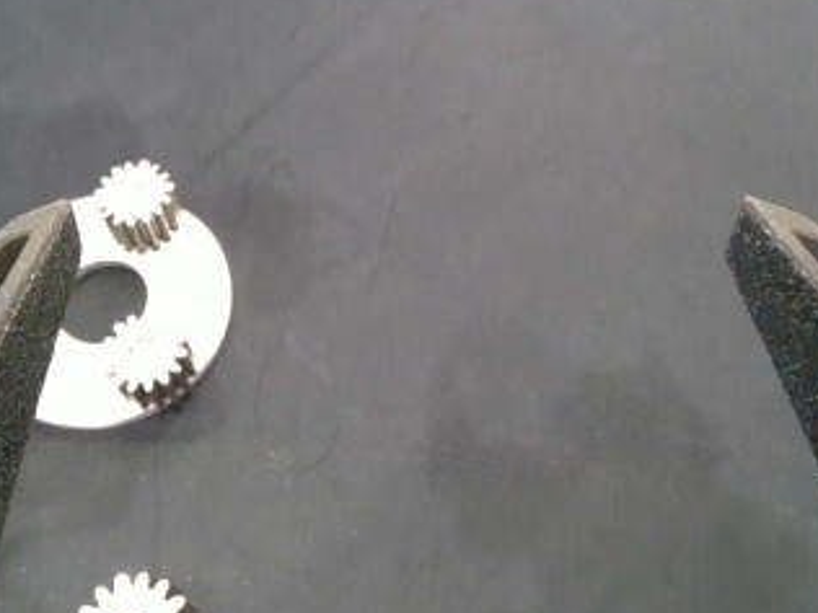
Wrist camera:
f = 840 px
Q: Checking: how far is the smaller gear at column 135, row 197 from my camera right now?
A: 0.433 metres.
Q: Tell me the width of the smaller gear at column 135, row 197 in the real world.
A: 0.038 metres.
